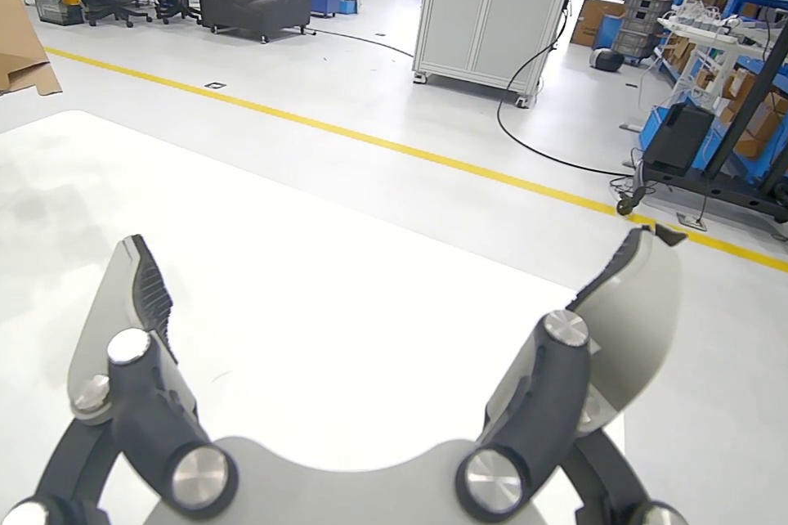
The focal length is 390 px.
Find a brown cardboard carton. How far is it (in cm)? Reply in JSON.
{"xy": [589, 18], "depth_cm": 511.2}
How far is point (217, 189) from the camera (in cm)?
59.9
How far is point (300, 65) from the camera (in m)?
3.152
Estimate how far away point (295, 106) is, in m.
2.442
